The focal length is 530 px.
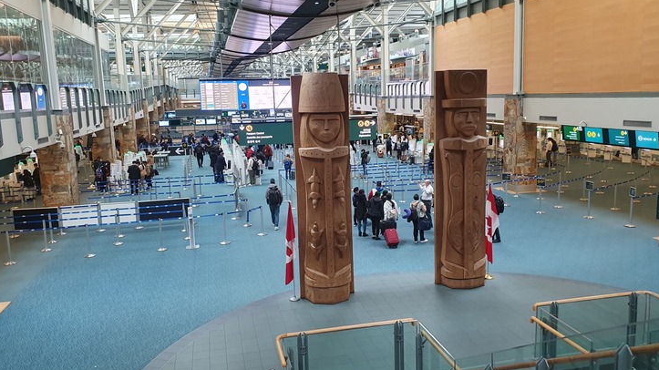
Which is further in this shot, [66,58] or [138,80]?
[138,80]

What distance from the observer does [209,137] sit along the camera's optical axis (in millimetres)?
52047

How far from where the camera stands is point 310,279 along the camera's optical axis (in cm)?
998

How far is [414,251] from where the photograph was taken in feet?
45.1

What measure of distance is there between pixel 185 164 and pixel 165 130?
29433 millimetres

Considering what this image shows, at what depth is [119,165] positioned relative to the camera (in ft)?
79.6

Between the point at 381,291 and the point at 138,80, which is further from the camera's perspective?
the point at 138,80

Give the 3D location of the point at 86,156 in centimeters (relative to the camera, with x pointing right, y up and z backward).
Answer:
(-1643, 194, -3592)

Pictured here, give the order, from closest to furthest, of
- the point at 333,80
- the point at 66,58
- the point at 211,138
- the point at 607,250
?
1. the point at 333,80
2. the point at 607,250
3. the point at 66,58
4. the point at 211,138

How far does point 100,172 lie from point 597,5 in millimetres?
20079

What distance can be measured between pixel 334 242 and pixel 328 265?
437mm

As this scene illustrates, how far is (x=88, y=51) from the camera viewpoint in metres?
23.7

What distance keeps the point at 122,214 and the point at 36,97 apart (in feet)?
13.1

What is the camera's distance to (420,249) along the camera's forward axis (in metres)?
13.9

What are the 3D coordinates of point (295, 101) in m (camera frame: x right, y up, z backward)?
(-0.63, 1.56, -9.86)

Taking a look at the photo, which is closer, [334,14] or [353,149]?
[334,14]

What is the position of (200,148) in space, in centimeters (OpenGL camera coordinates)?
(-808, 233, -3335)

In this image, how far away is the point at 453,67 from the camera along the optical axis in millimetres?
26361

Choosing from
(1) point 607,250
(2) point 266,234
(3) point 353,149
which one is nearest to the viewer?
(1) point 607,250

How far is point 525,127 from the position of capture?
69.7 feet

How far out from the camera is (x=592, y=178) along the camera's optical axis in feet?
77.5

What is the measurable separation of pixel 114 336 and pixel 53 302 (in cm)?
263

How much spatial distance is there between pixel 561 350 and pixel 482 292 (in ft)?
15.3
